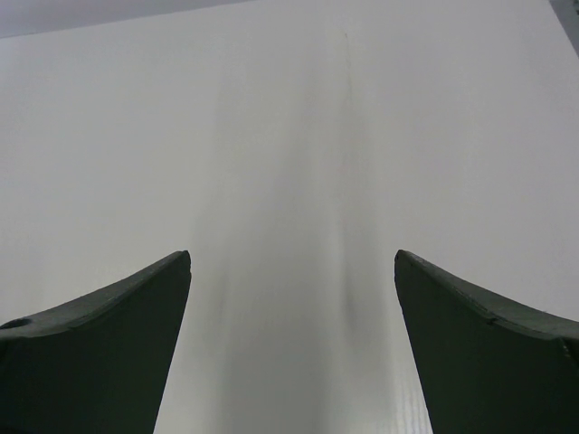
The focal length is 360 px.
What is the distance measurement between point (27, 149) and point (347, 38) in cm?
38.5

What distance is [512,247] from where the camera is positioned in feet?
0.872

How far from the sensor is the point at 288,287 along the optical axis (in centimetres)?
27.9

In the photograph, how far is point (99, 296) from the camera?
95 mm

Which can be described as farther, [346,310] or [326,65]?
[326,65]

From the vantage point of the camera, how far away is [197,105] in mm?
387

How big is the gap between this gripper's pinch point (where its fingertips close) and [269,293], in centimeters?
13.7

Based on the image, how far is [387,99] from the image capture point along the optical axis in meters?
0.351

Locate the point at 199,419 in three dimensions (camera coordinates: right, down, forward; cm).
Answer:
(-6.6, 14.0, 24.5)

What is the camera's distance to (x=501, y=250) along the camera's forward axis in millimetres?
266

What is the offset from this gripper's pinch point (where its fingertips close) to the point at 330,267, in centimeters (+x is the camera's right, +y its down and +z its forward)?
(3.0, 2.1, 13.1)

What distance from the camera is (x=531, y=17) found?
1.221ft

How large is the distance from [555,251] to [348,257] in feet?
0.498

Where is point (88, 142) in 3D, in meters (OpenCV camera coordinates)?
(-0.227, -0.085, 0.387)

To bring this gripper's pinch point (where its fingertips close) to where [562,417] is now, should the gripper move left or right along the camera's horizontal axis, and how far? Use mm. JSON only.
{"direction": "right", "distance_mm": 48}

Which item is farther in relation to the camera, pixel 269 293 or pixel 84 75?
pixel 84 75

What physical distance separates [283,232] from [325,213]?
39mm

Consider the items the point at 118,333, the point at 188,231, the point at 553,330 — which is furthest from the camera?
the point at 188,231

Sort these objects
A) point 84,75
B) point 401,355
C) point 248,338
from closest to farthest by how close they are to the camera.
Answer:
point 401,355
point 248,338
point 84,75

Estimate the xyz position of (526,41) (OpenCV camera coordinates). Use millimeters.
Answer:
(238, -182, 358)

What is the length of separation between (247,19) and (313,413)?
1.454 ft

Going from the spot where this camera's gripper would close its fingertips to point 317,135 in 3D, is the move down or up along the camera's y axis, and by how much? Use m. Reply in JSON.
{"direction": "up", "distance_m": 0.098}

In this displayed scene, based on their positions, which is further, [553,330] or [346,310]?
[346,310]

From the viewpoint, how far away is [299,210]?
12.15 inches

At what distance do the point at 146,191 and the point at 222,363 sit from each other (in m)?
0.183

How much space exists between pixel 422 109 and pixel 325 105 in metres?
0.094

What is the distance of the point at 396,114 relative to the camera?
1.117ft
